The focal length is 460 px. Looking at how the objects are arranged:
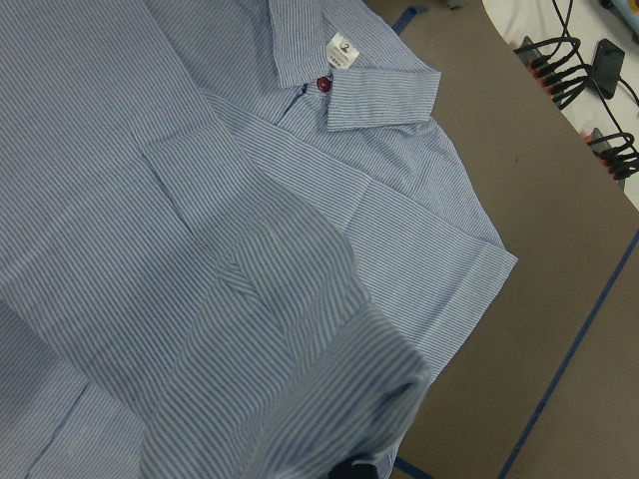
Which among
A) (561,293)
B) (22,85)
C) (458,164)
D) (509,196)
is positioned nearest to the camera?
(22,85)

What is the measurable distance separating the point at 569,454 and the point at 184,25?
61.6 cm

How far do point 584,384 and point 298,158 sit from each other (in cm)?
45.0

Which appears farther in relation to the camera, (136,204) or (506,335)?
(506,335)

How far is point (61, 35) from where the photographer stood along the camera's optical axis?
30.5 centimetres

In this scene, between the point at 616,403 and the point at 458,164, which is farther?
the point at 616,403

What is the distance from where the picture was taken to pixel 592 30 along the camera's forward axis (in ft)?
2.094

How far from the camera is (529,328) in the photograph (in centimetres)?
51.1

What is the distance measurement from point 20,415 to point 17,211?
138 millimetres

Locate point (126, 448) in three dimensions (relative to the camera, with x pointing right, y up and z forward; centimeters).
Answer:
(-14.3, -15.2, 34.1)

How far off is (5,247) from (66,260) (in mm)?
36

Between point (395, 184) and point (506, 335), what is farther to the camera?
point (506, 335)

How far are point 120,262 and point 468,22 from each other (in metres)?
0.376

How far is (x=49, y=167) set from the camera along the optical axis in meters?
0.309

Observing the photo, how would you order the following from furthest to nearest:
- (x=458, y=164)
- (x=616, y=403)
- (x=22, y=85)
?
(x=616, y=403)
(x=458, y=164)
(x=22, y=85)

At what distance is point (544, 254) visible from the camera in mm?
510

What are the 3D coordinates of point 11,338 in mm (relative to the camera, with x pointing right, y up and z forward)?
(-206, -64, 308)

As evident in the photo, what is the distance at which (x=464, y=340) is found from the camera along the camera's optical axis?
475 mm

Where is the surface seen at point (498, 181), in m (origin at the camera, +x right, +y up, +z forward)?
(0.182, 0.062, 0.474)

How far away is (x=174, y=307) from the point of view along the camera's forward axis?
34.0 cm

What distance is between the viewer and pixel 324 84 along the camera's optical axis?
383 millimetres

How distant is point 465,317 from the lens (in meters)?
0.463

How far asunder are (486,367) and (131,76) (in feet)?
1.408
